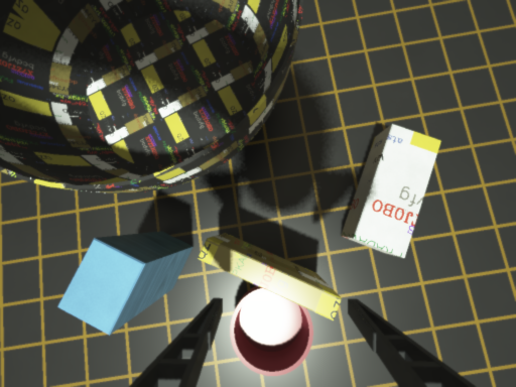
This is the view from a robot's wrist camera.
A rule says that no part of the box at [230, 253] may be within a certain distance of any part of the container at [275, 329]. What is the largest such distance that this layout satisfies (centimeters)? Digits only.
0.5

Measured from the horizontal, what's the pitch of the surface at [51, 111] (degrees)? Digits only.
61

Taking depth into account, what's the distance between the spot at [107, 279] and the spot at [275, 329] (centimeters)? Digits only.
14.6

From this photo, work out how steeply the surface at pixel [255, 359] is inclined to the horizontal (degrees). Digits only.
86

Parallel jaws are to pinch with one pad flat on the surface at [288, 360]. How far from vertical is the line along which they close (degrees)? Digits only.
86

